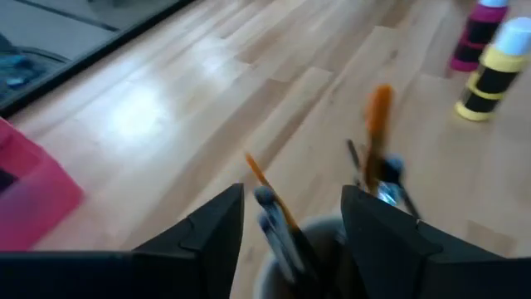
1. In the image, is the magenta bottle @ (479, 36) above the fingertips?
yes
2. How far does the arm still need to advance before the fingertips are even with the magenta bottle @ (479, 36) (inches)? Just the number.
9.3
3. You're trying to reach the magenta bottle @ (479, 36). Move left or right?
right
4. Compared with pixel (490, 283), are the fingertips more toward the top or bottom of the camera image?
top
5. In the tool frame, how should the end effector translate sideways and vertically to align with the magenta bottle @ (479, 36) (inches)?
right 9.2 / up 3.0
